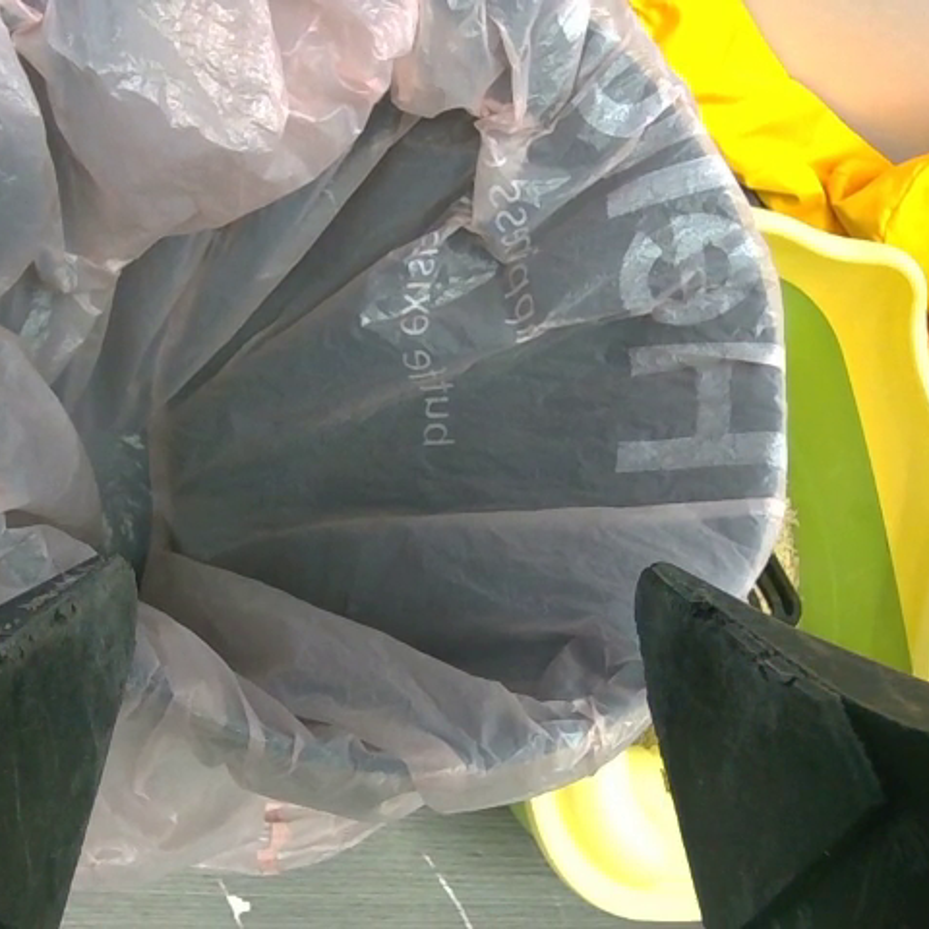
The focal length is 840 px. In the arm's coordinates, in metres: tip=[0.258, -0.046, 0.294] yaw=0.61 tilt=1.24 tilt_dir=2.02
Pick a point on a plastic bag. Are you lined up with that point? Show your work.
Plastic bag: at (250, 329)
Where the gripper would land if lowered straight down: (268, 625)
Offset right in the image: about 0.008 m, after correcting for the viewing angle (in raw pixels, the point is left of the landing spot)
Offset up in the image: about 0.124 m
Image right, in the arm's axes = (cos(yaw), sin(yaw)) = (cos(0.61), sin(0.61)) = (0.820, 0.573)
Image up, in the arm's axes = (-sin(yaw), cos(yaw)) = (-0.573, 0.820)
Move = offset right * image right + offset up * image up = 0.008 * (0.820, 0.573) + 0.124 * (-0.573, 0.820) = (-0.064, 0.106) m
Target = tip + move = (0.258, -0.046) + (-0.064, 0.106) = (0.194, 0.060) m
Distance to move = sqrt((-0.064)^2 + 0.106^2) = 0.124 m
Lined up (within 0.02 m)? 0.124 >= 0.02, so no
